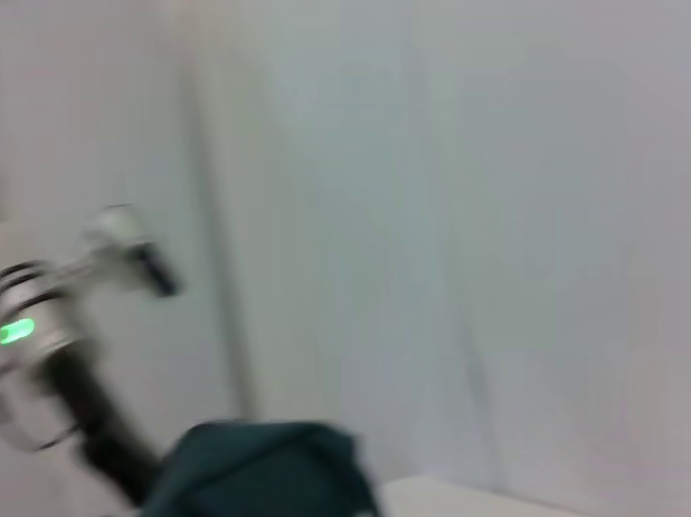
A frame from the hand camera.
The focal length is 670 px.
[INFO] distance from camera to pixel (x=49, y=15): 1326 millimetres
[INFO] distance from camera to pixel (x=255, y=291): 1134 millimetres
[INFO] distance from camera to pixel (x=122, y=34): 1324 millimetres
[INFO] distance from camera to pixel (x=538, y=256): 604 millimetres
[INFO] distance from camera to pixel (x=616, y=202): 526 millimetres
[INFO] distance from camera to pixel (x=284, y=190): 971 millimetres
